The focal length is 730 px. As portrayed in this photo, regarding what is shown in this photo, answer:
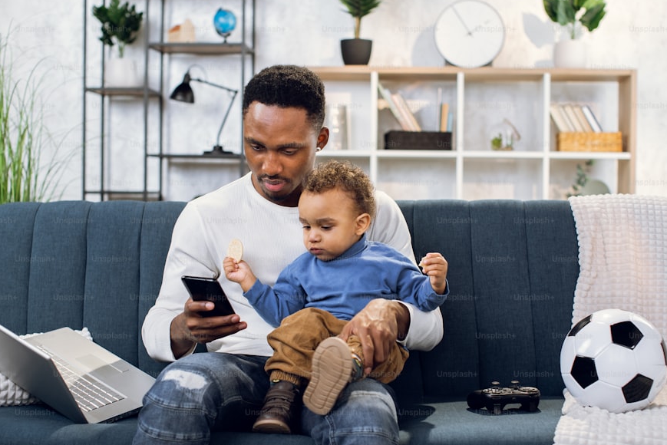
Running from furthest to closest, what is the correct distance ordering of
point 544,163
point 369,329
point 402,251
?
point 544,163
point 402,251
point 369,329

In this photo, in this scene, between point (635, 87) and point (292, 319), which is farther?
point (635, 87)

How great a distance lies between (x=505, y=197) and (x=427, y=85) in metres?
0.74

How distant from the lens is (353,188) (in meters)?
1.65

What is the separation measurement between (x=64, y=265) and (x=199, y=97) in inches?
87.8

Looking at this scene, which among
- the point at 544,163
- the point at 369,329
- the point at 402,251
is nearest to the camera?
the point at 369,329

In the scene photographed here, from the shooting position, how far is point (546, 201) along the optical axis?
2.08m

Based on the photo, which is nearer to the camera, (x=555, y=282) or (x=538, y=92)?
(x=555, y=282)

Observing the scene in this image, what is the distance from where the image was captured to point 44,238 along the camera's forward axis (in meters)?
2.03

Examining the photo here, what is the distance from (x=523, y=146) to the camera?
13.1 ft

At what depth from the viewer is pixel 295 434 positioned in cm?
149

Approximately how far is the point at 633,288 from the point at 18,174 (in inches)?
88.3

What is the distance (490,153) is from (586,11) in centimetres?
87

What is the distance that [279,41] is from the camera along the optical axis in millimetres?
4039

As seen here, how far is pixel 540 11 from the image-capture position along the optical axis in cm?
399

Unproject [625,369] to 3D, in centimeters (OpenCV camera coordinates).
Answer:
(61, 31, 152)

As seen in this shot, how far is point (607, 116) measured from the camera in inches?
157

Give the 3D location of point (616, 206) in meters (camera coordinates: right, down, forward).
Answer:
(0.78, -0.05, 2.01)

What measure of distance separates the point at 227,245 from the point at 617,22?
306cm

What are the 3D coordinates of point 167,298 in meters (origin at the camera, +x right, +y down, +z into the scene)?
(-0.39, 0.18, 1.72)

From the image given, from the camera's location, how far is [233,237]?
5.78 feet

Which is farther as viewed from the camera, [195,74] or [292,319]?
[195,74]

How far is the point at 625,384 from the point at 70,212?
4.90ft
